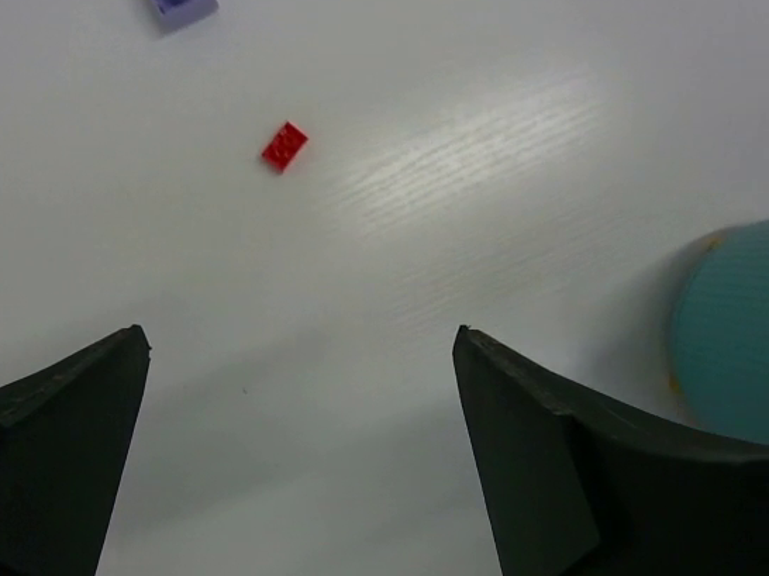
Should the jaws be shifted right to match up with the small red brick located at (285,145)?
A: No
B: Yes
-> A
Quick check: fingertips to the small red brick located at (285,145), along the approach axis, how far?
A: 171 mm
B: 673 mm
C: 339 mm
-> A
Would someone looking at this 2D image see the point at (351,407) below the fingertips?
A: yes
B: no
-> A
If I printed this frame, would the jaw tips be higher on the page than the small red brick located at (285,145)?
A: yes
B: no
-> B
